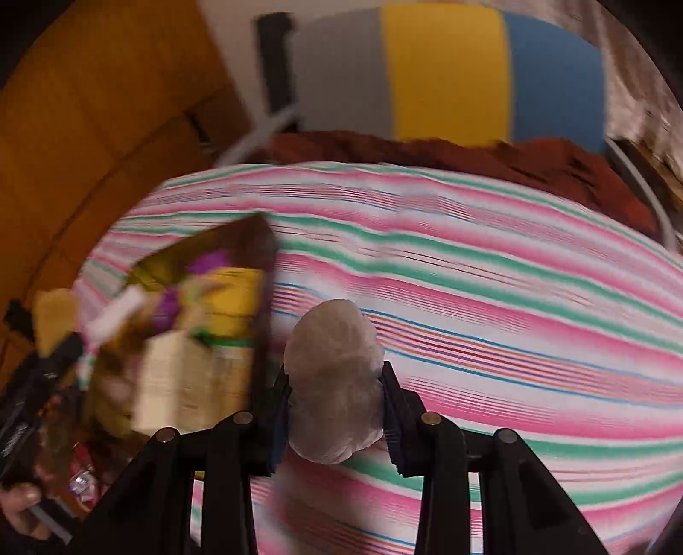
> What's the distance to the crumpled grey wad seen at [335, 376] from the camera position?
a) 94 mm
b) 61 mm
a
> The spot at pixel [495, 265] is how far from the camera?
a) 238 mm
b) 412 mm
a
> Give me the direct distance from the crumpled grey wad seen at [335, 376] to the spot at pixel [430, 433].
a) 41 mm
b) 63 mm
a
